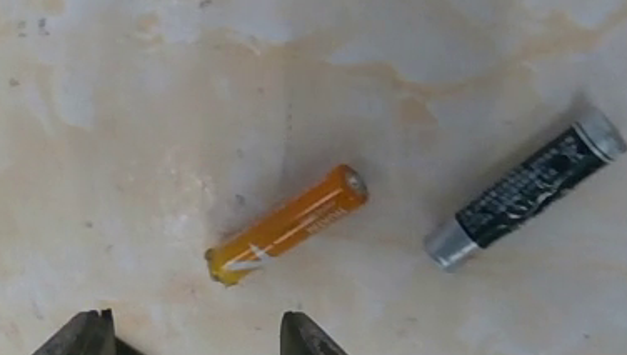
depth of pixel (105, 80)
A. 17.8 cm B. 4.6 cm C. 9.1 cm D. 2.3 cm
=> A
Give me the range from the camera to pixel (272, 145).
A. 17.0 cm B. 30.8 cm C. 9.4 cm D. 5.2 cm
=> A
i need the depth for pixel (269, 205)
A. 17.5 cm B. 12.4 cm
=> A
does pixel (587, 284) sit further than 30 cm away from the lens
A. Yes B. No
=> B
